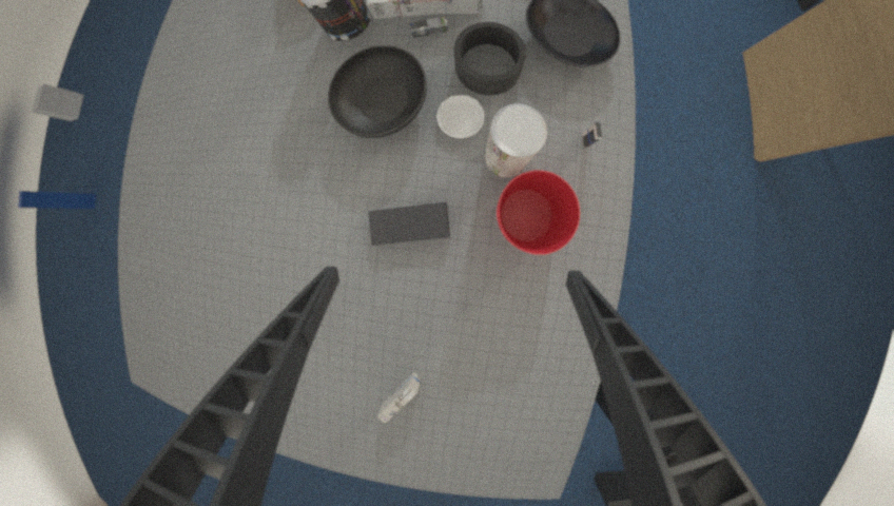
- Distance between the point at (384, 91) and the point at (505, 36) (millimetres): 182
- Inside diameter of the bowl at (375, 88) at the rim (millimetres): 127
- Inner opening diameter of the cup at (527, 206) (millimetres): 87
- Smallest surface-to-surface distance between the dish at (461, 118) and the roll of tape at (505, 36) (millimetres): 12
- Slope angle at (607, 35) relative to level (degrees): 42
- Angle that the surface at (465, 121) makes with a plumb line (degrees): 90
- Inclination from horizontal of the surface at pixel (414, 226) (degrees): 0
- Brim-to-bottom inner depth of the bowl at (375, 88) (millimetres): 39
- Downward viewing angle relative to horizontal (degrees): 84
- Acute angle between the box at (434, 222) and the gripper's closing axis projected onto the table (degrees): 7
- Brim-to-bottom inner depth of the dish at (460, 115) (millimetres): 8
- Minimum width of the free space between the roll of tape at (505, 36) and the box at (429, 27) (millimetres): 37
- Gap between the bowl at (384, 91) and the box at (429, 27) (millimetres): 45
